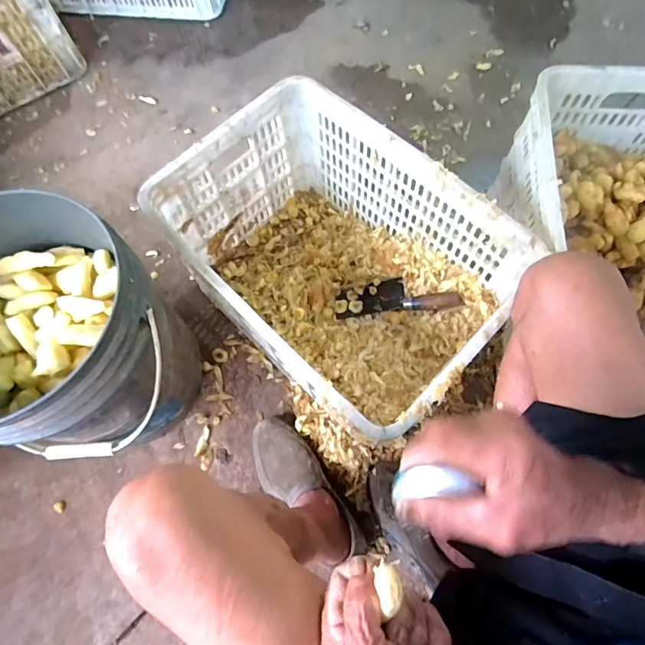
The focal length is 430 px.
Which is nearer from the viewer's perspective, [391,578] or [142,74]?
[391,578]

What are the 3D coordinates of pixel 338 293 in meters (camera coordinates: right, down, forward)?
(0.032, -0.055, 0.827)

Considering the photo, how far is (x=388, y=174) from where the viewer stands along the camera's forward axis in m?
0.73

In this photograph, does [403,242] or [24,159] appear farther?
[24,159]

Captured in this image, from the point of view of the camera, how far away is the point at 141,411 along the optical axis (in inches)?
25.21

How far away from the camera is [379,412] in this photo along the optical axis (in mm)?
720

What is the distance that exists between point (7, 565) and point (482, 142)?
4.171 ft

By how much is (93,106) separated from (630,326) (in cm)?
126.8

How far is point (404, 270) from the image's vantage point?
79.1cm

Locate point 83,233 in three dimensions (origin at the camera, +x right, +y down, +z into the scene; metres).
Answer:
(-0.348, -0.130, 0.628)

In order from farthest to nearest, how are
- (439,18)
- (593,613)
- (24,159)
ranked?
(439,18) → (24,159) → (593,613)

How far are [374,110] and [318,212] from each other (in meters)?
0.31

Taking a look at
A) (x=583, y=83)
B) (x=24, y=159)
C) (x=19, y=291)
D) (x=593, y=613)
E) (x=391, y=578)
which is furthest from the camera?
(x=24, y=159)

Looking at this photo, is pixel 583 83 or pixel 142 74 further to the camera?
pixel 142 74

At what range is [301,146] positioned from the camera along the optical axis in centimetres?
85.6

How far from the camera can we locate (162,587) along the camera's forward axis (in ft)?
0.96

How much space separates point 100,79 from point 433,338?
3.676 ft

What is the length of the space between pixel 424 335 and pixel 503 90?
737 mm

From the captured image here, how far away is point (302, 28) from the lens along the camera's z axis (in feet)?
3.87

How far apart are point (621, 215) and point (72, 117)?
4.134 ft

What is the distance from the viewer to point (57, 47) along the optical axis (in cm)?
109.4

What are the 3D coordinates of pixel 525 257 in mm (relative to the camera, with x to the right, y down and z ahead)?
(284, -90, 602)

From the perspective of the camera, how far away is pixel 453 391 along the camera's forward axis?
2.604 ft
